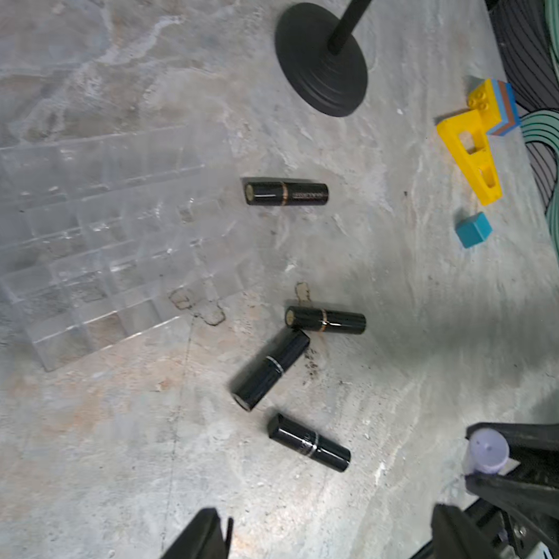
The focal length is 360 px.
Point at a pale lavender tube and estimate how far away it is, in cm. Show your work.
Position in the image: (487, 450)
Endpoints: (467, 451), (509, 450)
Span in the image = sqrt((509 - 467)^2 + (451 - 450)^2) = 42 px
Physical span: about 2.1 cm
Distance from the camera = focal length * physical span / span in the image = 360 * 2.1 / 42 = 18.0 cm
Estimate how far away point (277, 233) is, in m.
0.330
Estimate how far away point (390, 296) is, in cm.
39.2
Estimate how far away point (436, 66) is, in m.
0.515
